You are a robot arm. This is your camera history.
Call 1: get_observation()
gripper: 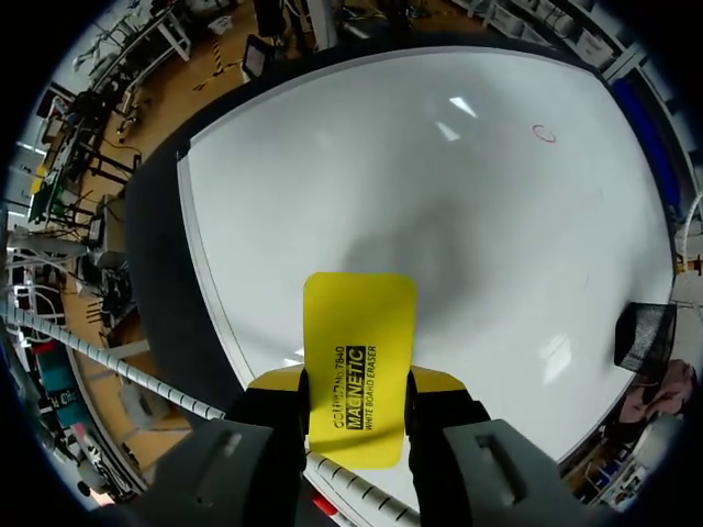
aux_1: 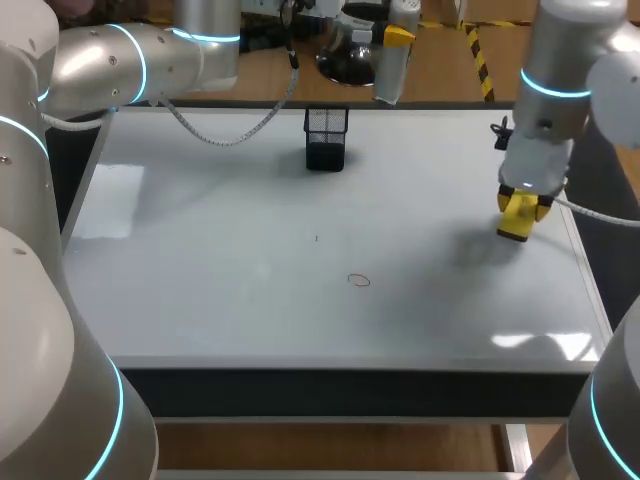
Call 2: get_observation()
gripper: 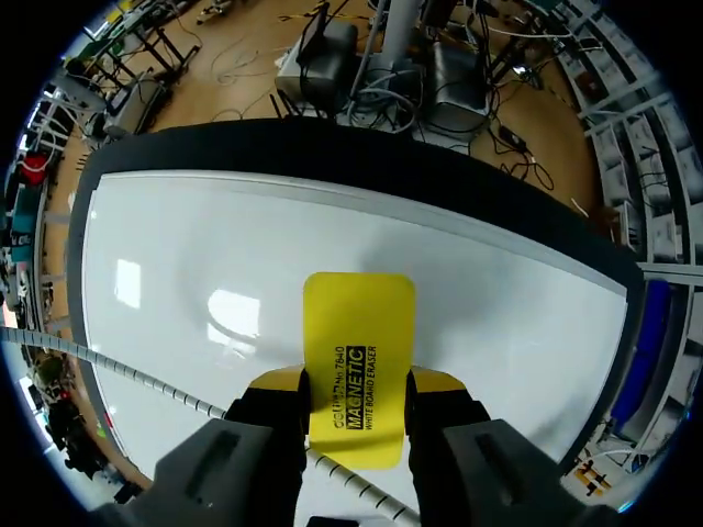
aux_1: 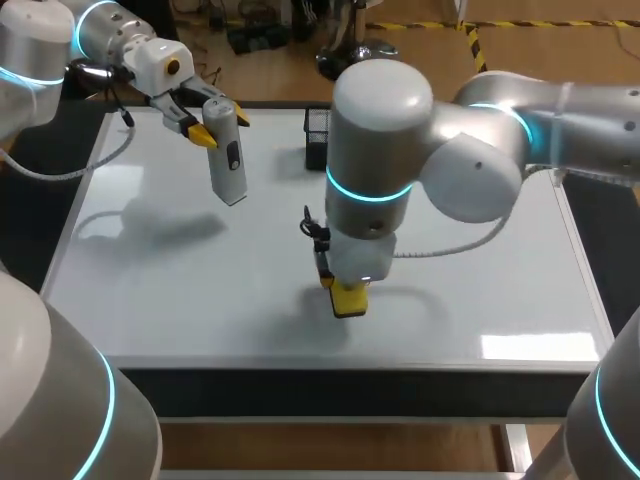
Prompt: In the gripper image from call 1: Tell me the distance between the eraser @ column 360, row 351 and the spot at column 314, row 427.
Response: 4.4 centimetres

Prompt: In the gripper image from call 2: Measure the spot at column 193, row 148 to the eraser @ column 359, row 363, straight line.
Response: 23.3 centimetres

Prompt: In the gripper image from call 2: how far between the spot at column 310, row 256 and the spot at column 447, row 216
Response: 10.9 centimetres

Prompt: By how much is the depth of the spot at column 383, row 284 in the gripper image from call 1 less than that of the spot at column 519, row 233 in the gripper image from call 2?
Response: 7.9 centimetres

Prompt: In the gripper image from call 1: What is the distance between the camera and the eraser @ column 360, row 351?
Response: 8.9 centimetres

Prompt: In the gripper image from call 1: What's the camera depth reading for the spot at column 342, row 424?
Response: 8.5 centimetres

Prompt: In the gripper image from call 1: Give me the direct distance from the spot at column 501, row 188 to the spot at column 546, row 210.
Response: 5.6 centimetres

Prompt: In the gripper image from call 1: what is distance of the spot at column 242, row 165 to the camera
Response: 17.3 centimetres

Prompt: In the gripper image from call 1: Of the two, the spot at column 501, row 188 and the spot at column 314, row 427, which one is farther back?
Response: the spot at column 501, row 188

